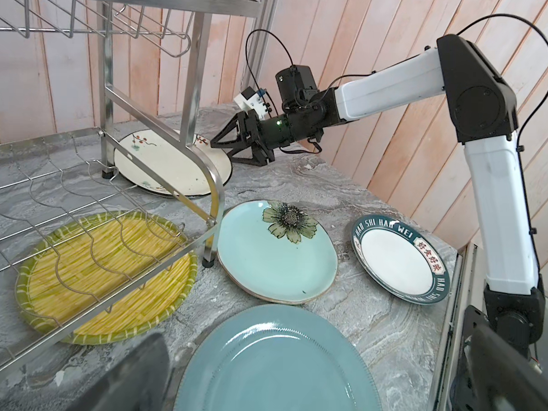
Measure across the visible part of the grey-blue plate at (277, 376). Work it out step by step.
Actual span ≈ 21.0 cm
Edge pixels: (185, 370), (368, 370)
Span in pixels = 368 - 185 = 183 px
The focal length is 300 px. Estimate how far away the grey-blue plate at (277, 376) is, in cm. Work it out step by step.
Depth = focal length · actual span / span in pixels = 300 · 21.0 / 183 = 34.4 cm
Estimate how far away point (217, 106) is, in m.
0.82
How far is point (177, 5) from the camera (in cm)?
20.2
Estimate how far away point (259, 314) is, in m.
0.38
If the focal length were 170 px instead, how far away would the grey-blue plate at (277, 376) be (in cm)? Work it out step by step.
Depth = focal length · actual span / span in pixels = 170 · 21.0 / 183 = 19.5 cm
